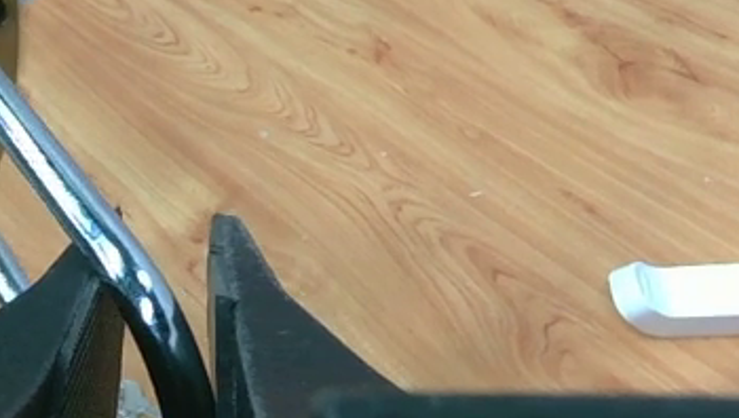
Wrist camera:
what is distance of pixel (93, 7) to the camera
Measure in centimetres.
roughly 71.8 cm
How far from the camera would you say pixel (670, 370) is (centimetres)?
roughly 47.7 cm
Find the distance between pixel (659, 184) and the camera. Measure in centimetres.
roughly 54.9 cm
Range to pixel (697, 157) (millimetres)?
roughly 558 mm
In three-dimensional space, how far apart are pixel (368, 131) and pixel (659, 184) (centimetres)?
roughly 17.3 cm
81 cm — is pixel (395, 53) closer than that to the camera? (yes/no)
yes
